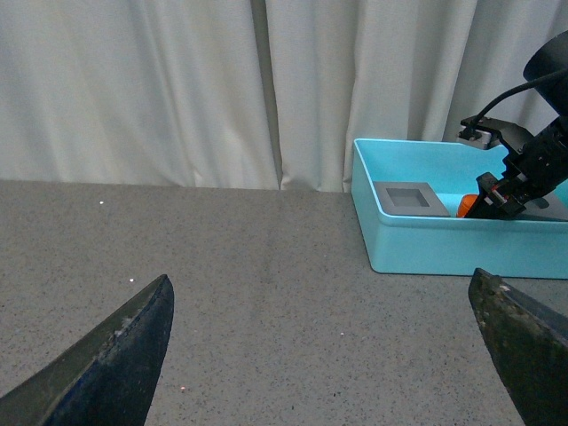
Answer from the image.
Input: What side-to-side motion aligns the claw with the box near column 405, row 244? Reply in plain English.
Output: 146 millimetres right, more or less.
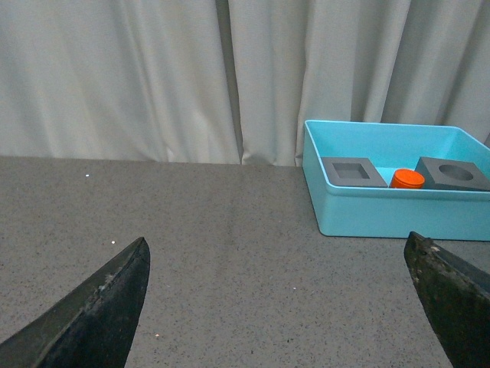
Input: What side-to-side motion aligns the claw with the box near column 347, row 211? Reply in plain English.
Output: 144 millimetres right, more or less.
